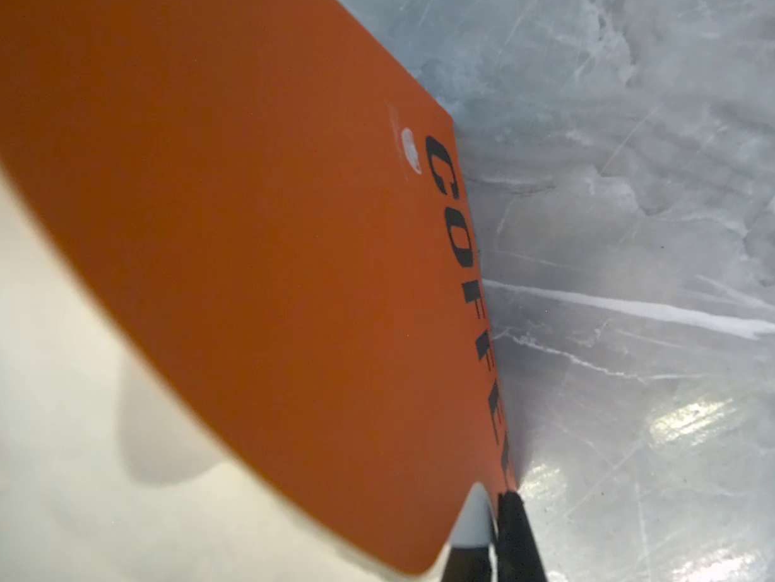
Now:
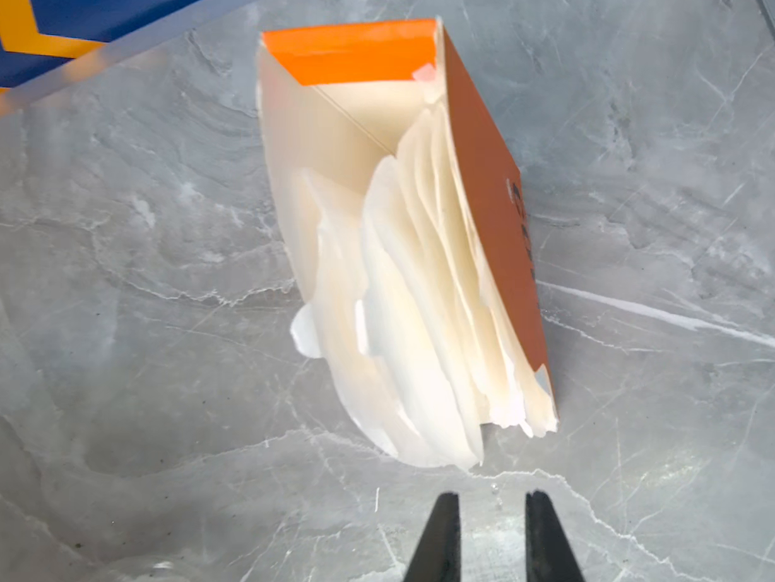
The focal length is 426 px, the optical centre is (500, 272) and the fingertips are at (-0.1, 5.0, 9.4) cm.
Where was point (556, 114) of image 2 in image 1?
[502, 7]
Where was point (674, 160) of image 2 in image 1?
[703, 58]
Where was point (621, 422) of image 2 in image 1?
[645, 489]
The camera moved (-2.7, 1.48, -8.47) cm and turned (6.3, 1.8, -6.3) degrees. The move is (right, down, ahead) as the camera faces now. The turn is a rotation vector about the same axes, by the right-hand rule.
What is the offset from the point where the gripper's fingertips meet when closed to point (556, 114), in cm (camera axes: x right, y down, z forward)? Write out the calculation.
Match in image 1: (502, 7)
Lens distortion: small
Without the rotation = (502, 7) rotated by (-6.3, -1.8, 6.3) degrees = (514, 69)
Disparity in y = 69 − 114 = -45 px
Pixels from centre = 69 − 272 = -203 px
Depth = (focal length × move down − pixels from centre × move ahead) / disparity = (426 × 1.48 − (-203) × (-8.47)) / (-45) = (630.48 − 1719.41) / (-45) = -1088.93 / (-45) = 24.2 cm
Right of the camera ≈ 3.2 cm
Down from the camera ≈ -8.4 cm
From the fingertips = (right, down, depth) − fingertips = (3.2, -8.4, 24.2) − (-0.1, 5.0, 9.4) = (3.3, -13.4, 14.8) cm
Would closing now pinch that exact spot? no
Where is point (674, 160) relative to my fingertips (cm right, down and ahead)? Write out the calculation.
Match in image 1: (703, 58)
Lens distortion: small
Without the rotation = (703, 58) rotated by (-6.3, -1.8, 6.3) degrees = (697, 137)
Disparity in x = 697 − 674 = 23 px
Pixels from centre = 697 − 500 = 197 px
Depth = (focal length × move right − pixels from centre × move ahead) / disparity = (426 × (-2.7) − 197 × (-8.47)) / 23 = (-1150.2 − (-1668.59)) / 23 = 518.39 / 23 = 22.5 cm
Right of the camera ≈ 9.2 cm
Down from the camera ≈ -5.5 cm
From the fingertips = (right, down, depth) − fingertips = (9.2, -5.5, 22.5) − (-0.1, 5.0, 9.4) = (9.3, -10.5, 13.1) cm
Would closing now pinch that exact spot? no
